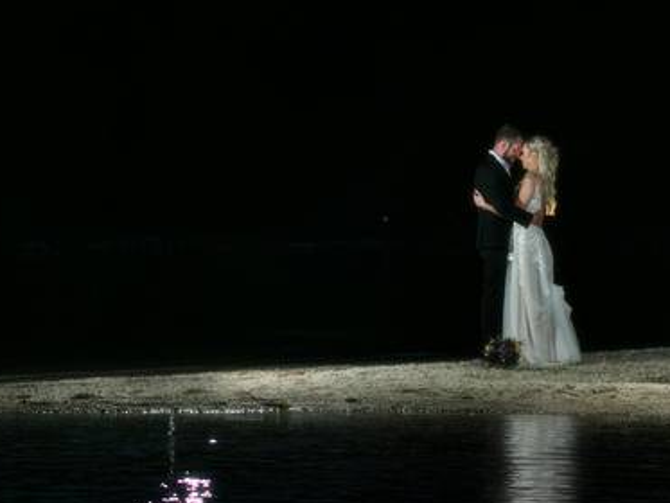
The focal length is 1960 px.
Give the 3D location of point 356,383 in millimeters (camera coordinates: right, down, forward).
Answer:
(263, 1624, 24196)

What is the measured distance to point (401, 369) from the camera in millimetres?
25890

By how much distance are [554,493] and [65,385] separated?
10.6 metres

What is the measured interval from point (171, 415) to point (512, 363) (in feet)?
20.4

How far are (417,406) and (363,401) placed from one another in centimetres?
77

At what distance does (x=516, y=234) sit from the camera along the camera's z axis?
25842 millimetres

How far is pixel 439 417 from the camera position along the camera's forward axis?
20.9 metres

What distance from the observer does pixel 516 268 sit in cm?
2581

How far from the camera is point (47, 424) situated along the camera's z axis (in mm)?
20323

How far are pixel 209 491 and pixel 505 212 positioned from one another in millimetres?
10782

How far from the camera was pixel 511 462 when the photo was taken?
678 inches

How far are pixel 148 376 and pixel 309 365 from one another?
18.5 feet

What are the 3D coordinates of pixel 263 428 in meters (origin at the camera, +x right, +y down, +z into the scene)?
(-0.74, 1.81, 20.06)

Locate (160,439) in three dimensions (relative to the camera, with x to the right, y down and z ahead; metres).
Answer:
(-1.69, 1.82, 19.06)

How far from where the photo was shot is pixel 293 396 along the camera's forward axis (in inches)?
904

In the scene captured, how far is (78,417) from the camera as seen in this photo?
2102 cm

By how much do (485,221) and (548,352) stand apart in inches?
76.1

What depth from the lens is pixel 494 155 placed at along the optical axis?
83.4 ft
